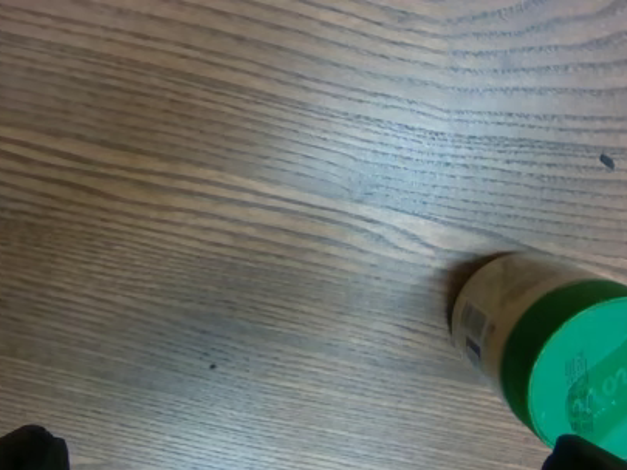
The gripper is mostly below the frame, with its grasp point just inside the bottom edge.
jaw tips to the green-lid jar located at (x=585, y=350) forward along the gripper's axis: 3.0 inches
the green-lid jar located at (x=585, y=350) left/right from fingers: right by 4.0 inches
